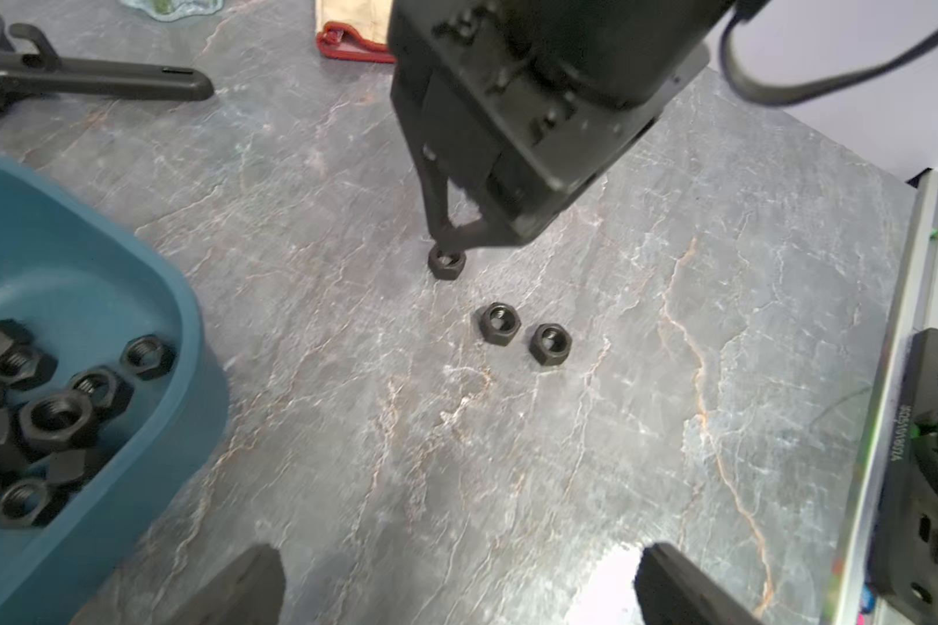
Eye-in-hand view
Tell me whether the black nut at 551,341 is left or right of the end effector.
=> right
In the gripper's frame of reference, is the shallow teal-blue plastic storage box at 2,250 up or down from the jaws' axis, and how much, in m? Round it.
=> up by 0.04
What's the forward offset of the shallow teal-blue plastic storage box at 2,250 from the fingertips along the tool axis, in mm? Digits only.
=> 123
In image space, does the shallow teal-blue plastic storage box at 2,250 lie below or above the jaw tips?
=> above
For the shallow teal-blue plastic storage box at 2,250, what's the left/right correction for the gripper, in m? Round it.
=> left by 0.22
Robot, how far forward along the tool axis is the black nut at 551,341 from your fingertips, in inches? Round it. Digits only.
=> 6
